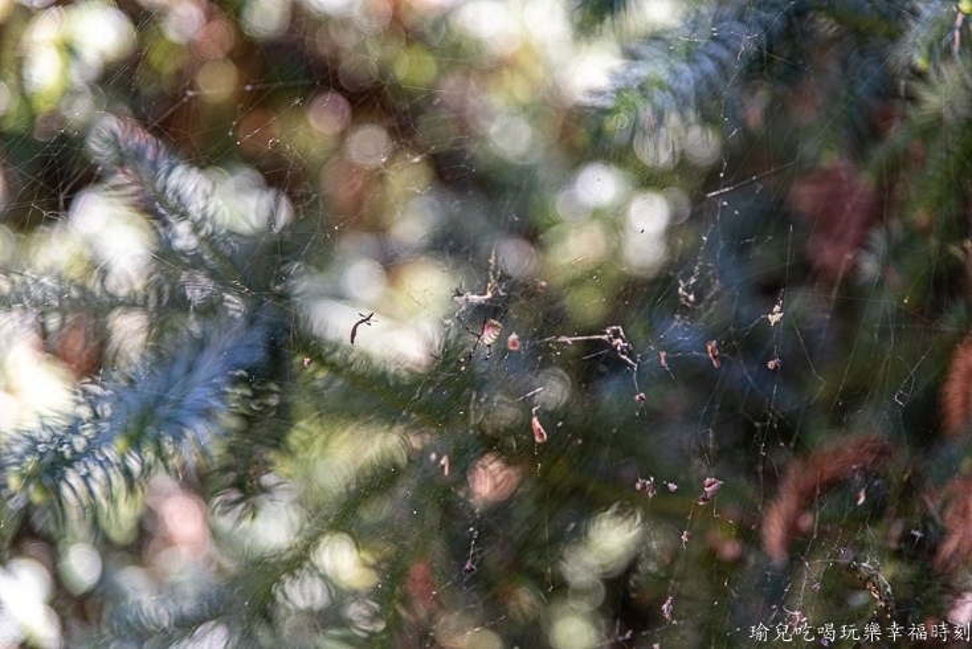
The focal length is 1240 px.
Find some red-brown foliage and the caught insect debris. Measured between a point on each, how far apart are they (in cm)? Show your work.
Red-brown foliage: at (816, 485), depth ≈ 29.2 cm
Caught insect debris: at (615, 347), depth ≈ 30.5 cm
Gap in the image plane ≈ 5.6 cm
Depth gap = 30.5 - 29.2 = 1.3 cm
Straight-line distance = sqrt(gap in the image plane^2 + depth gap^2) = sqrt(5.6^2 + 1.3^2) = 5.7 cm
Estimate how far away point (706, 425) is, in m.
0.310
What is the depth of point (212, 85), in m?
0.376
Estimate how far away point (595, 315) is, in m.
0.302
